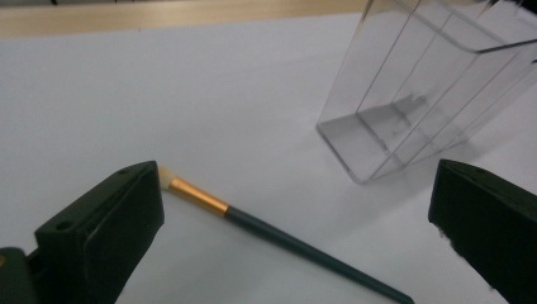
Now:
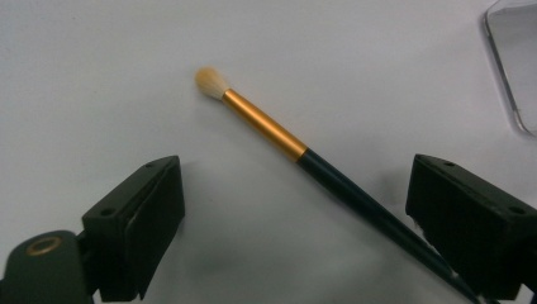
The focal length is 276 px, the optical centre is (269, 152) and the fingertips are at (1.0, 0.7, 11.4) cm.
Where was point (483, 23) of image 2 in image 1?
[317, 129]
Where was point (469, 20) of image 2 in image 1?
[311, 129]
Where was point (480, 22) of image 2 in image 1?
[316, 129]
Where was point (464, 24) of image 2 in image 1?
[308, 131]
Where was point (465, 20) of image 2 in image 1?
[309, 130]
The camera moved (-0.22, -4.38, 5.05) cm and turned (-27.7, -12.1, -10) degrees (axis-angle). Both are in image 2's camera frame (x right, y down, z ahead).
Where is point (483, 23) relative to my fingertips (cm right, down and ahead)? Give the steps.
In image 1: (317, 129)
Lens distortion: small
Corrected for the turn = (317, 129) rotated by (27.7, 12.1, 10) degrees = (414, -13)
Shift in x = 414 - 483 = -69 px
Pixels from centre = 414 - 269 = 145 px
Depth = (focal length * move right - pixels from centre * move ahead) / shift = (276 * (-0.22) - 145 * 5.05) / (-69) = (-60.72 - 732.25) / (-69) = -792.97 / (-69) = 11.5 cm
Right of the camera = (x - centre x) * depth / focal length = (483 - 269) * 11.5 / 276 = 8.9 cm
Down from the camera = (y - centre y) * depth / focal length = (23 - 152) * 11.5 / 276 = -5.4 cm
From the fingertips = (right, down, depth) - fingertips = (8.9, -5.4, 11.5) - (1.0, 0.7, 11.4) = (7.9, -6.1, 0.1) cm
Between the fingers? no
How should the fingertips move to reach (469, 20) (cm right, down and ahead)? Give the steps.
In image 1: (311, 129)
Lens distortion: small
Corrected for the turn = (311, 129) rotated by (27.7, 12.1, 10) degrees = (406, -14)
Shift in x = 406 - 469 = -63 px
Pixels from centre = 406 - 269 = 137 px
Depth = (focal length * move right - pixels from centre * move ahead) / shift = (276 * (-0.22) - 137 * 5.05) / (-63) = (-60.72 - 691.85) / (-63) = -752.57 / (-63) = 11.9 cm
Right of the camera = (x - centre x) * depth / focal length = (469 - 269) * 11.9 / 276 = 8.6 cm
Down from the camera = (y - centre y) * depth / focal length = (20 - 152) * 11.9 / 276 = -5.7 cm
From the fingertips = (right, down, depth) - fingertips = (8.6, -5.7, 11.9) - (1.0, 0.7, 11.4) = (7.6, -6.4, 0.5) cm
Between the fingers? no
